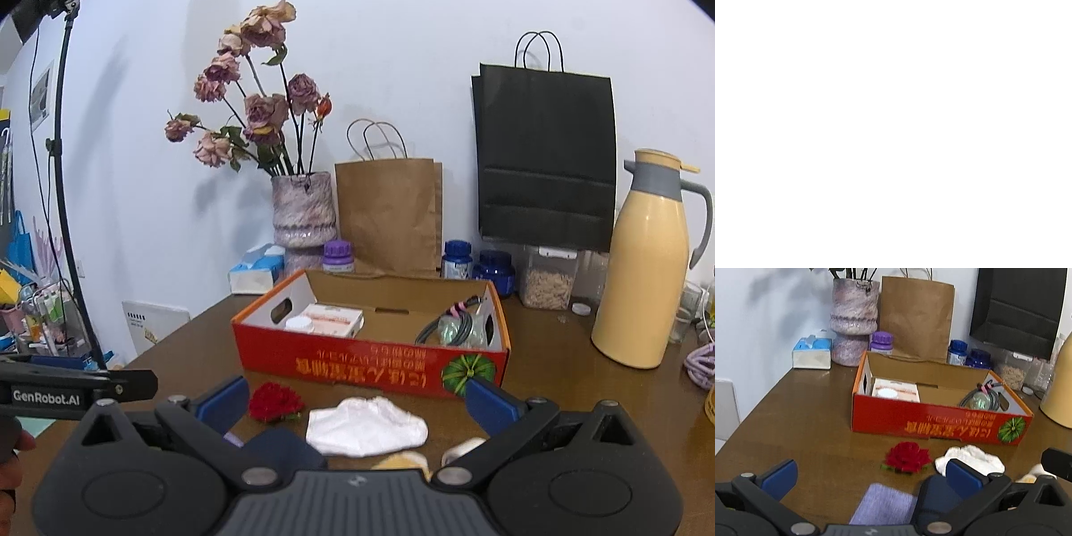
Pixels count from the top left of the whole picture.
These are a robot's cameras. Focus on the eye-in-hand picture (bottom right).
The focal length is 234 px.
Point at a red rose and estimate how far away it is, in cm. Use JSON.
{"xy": [906, 460], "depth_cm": 29.1}
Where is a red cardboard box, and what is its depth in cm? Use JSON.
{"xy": [935, 426], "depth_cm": 36.3}
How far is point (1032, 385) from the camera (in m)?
0.702
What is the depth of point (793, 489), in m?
0.263
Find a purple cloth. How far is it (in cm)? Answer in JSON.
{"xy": [882, 503], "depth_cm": 25.3}
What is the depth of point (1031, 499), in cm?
6.6
